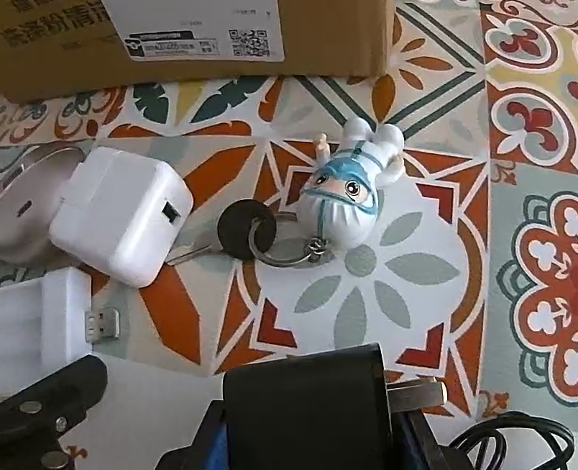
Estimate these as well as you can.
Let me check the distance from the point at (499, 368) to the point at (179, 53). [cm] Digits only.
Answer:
19.0
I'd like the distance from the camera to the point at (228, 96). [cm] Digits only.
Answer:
20.3
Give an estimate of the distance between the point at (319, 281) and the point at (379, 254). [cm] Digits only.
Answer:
2.3
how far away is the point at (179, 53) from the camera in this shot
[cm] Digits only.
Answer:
19.6
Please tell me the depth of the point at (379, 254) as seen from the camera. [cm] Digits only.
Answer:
15.5
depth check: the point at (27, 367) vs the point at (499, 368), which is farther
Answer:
point at (27, 367)
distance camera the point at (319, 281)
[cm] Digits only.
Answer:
15.6
